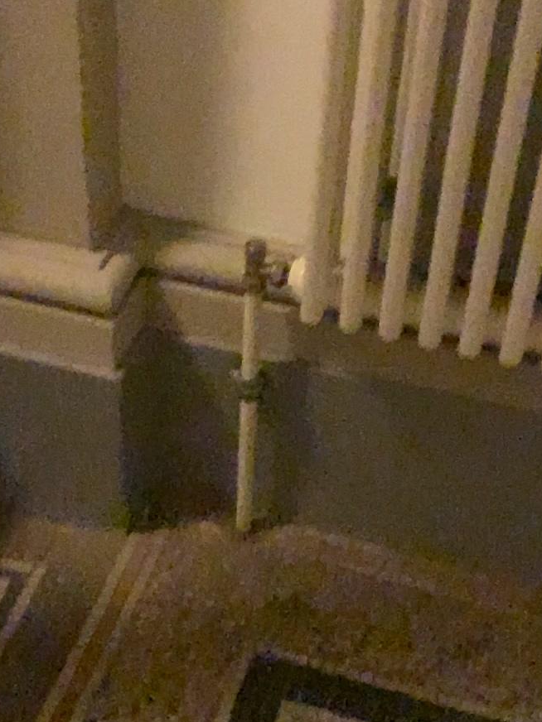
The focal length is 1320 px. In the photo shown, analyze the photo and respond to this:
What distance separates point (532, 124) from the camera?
1353mm

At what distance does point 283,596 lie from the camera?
176 centimetres

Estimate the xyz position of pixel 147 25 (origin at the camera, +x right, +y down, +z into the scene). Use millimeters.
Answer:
(-139, -376, 1466)

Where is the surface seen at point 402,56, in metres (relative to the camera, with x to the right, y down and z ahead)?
(0.13, -0.30, 1.28)

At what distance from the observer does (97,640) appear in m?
1.69

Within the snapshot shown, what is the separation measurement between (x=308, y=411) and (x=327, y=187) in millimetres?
379

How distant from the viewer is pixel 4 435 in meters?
1.73

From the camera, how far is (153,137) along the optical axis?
1.56 m

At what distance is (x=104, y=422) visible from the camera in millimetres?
1652

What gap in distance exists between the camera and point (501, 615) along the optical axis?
1.75 m

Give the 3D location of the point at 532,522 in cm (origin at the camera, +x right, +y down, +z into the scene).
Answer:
(33, 21, 170)

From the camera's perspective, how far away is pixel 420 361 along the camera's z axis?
5.11 feet

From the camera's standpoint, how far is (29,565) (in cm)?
178
